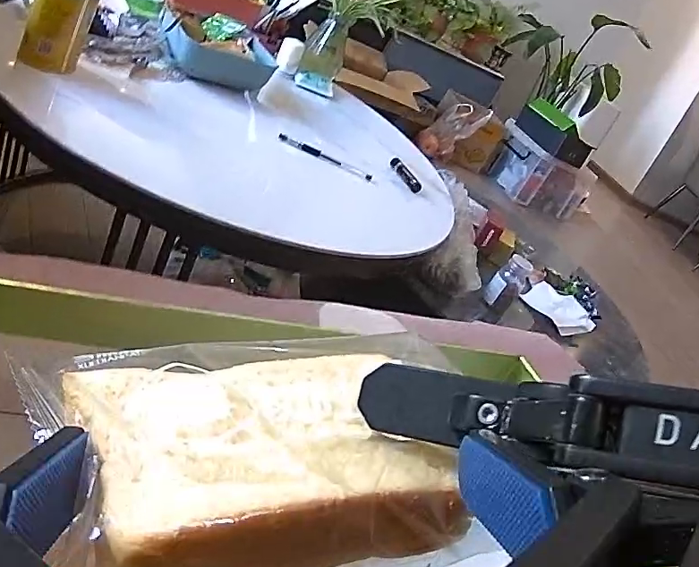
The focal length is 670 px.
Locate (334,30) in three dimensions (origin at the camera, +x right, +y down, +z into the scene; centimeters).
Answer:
(-2.0, -44.7, 113.3)

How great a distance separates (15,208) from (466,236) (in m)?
0.80

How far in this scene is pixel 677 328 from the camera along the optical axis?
9.101ft

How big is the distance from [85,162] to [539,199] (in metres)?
2.40

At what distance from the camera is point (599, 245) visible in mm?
3042

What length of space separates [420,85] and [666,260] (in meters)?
2.09

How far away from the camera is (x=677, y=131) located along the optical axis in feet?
12.46

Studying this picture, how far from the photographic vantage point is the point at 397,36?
2.42 m

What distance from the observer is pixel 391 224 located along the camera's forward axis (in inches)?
32.15

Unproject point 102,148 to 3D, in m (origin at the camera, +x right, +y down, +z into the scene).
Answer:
(-0.246, -0.137, 0.633)

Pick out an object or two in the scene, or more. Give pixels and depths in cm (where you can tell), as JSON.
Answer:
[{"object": "yellow can", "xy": [56, 23], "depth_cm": 68.5}, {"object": "clear wrapper", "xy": [267, 470]}, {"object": "round white table", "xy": [222, 148], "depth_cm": 76.3}, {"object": "green-rimmed box", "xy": [97, 299], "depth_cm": 21.2}]

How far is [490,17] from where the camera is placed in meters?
2.70

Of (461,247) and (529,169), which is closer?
(461,247)

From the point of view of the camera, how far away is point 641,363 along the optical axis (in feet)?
3.66

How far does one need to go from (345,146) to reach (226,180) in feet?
1.02

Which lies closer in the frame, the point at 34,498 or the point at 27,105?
the point at 34,498

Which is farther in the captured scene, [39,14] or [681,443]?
[39,14]

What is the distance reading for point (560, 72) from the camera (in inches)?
112.64
